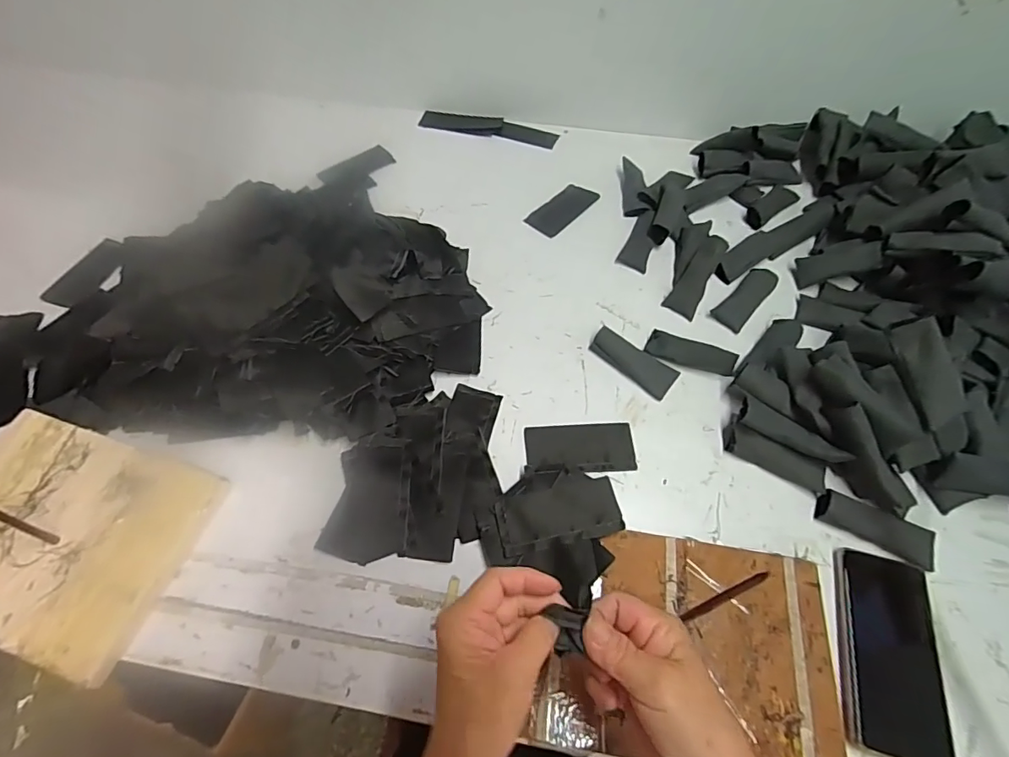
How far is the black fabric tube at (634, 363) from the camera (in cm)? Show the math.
Edges: (595, 334), (670, 388)
Actual size ≈ 10.9 cm
Size in pixels = sqrt((670 - 595)^2 + (388 - 334)^2) = 92 px
Focal length ≈ 490 px
Depth = focal length * actual size / size in pixels = 490 * 10.9 / 92 = 58.1 cm
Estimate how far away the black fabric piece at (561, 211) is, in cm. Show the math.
Edges: (536, 230), (585, 188)
Actual size ≈ 9.5 cm
Size in pixels = sqrt((585 - 536)^2 + (230 - 188)^2) = 65 px
Depth = focal length * actual size / size in pixels = 490 * 9.5 / 65 = 71.6 cm
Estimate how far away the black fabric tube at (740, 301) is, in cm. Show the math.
Edges: (767, 269), (722, 324)
Actual size ≈ 9.2 cm
Size in pixels = sqrt((767 - 722)^2 + (324 - 269)^2) = 71 px
Depth = focal length * actual size / size in pixels = 490 * 9.2 / 71 = 63.5 cm
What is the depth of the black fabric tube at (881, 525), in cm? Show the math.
Edges: (817, 498), (934, 554)
Actual size ≈ 12.4 cm
Size in pixels = sqrt((934 - 817)^2 + (554 - 498)^2) = 130 px
Depth = focal length * actual size / size in pixels = 490 * 12.4 / 130 = 46.7 cm
